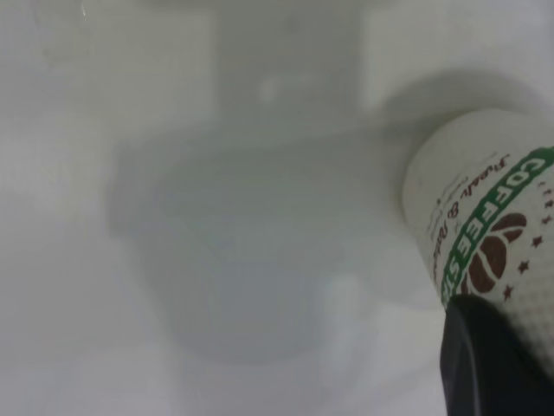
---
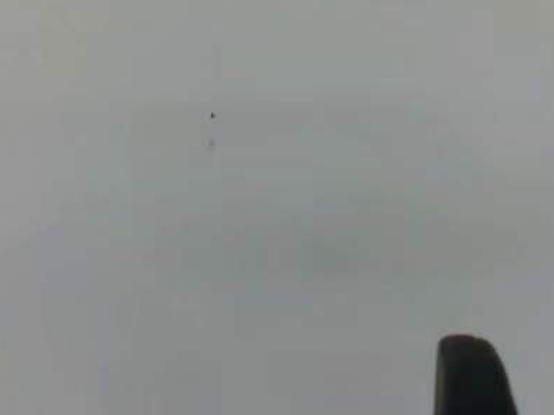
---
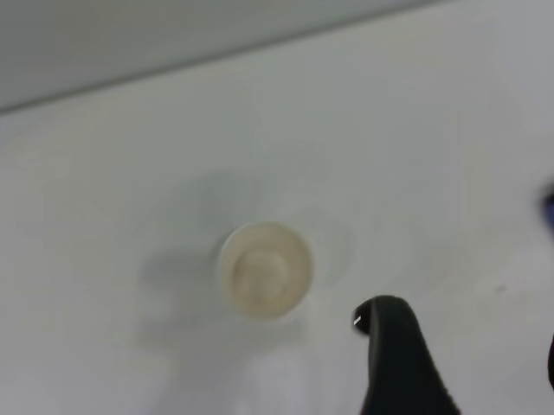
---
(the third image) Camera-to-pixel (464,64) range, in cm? 63.6
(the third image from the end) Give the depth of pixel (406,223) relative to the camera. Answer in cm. 22.0
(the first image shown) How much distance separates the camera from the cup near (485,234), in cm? 13.9
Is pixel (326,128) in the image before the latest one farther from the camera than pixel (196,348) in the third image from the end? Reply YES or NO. YES
